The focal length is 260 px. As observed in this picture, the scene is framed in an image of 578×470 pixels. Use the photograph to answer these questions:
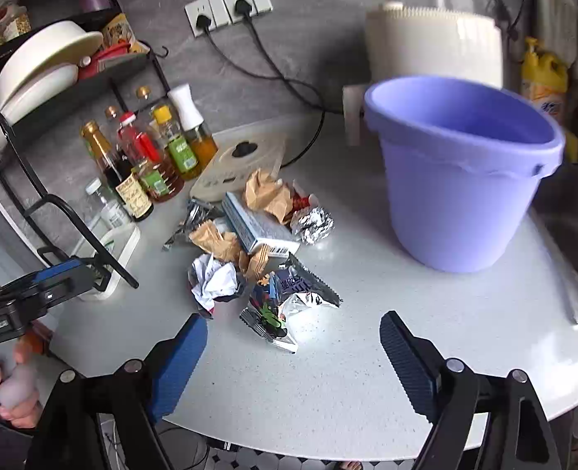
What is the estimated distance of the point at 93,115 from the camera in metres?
0.44

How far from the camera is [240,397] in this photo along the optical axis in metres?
0.21

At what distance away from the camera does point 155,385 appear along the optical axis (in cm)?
6.2

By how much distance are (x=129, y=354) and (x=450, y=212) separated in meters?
0.40

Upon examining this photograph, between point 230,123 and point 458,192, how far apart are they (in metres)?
0.55

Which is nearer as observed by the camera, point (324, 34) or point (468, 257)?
point (468, 257)

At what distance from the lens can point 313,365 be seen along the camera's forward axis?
8.41 inches

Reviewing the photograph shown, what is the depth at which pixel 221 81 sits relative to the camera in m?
0.49

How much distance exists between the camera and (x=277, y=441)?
16.8 cm

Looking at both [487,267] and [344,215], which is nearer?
[487,267]

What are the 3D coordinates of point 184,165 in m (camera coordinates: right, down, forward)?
(-0.236, -0.159, 0.529)

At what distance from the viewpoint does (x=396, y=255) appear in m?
0.27

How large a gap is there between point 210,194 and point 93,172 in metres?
0.34

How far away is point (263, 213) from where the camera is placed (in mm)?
319

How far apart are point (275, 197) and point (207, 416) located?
25.1 cm

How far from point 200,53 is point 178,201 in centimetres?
34.1

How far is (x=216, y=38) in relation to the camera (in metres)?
0.41

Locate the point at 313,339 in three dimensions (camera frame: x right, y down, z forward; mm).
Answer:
(23, 101, 232)

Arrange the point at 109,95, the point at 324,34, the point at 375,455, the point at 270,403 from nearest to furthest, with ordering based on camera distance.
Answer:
the point at 375,455, the point at 270,403, the point at 324,34, the point at 109,95

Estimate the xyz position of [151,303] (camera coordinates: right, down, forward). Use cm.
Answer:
(-19.8, 9.7, 32.1)

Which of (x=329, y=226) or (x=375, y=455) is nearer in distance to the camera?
(x=375, y=455)

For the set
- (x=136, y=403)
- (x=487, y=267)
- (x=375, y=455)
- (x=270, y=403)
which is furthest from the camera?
(x=487, y=267)

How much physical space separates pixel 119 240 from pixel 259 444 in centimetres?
44.6
